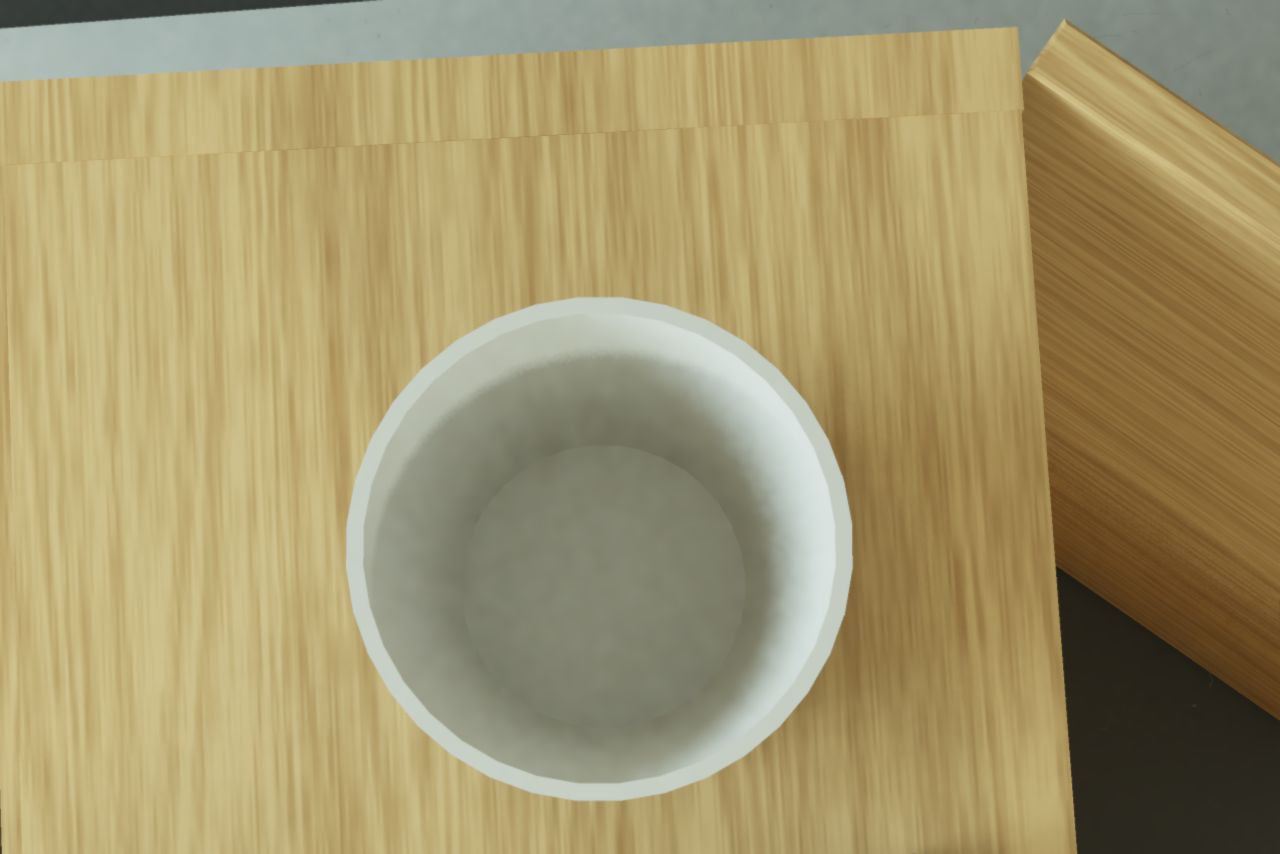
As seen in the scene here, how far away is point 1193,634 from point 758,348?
1.610 ft

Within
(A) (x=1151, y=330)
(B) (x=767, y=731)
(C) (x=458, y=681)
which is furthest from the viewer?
(A) (x=1151, y=330)

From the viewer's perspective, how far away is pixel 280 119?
2.122 feet

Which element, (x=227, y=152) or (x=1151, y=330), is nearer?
(x=227, y=152)

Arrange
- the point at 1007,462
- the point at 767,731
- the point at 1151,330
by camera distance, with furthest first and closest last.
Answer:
the point at 1151,330, the point at 1007,462, the point at 767,731

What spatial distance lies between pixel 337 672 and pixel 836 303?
0.12 metres

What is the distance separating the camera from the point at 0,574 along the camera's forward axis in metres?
0.63

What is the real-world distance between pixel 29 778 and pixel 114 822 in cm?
1.9

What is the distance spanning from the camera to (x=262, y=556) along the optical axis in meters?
0.63

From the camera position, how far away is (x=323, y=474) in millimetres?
637

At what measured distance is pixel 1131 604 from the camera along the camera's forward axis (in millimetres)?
1118

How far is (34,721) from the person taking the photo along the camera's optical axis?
63.0 cm

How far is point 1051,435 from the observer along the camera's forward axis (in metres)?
0.95

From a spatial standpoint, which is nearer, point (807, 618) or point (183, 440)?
point (807, 618)

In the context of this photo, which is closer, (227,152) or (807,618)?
(807,618)

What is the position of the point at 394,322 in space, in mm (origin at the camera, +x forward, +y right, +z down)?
(641, -50, -21)

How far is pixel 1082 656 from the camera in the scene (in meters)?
1.14

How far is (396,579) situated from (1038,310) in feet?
0.96

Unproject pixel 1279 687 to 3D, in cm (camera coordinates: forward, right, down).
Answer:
(108.0, 21.9, 8.9)

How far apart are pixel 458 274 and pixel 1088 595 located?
549mm

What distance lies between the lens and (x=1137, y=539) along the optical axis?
1008 millimetres

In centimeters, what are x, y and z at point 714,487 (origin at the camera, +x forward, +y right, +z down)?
(62.7, 1.5, 1.2)

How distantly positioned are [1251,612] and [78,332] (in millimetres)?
476
